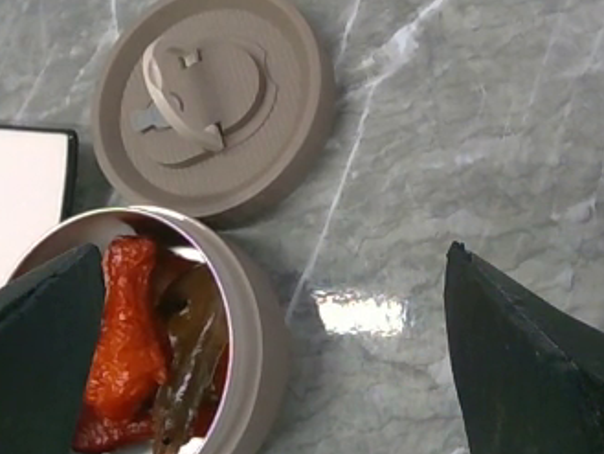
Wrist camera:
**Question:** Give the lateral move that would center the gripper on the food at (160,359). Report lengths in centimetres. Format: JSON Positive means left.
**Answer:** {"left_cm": 4.5}

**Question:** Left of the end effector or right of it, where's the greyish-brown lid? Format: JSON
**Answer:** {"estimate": "left"}

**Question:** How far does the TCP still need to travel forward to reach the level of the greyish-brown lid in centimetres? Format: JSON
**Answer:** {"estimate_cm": 15.0}

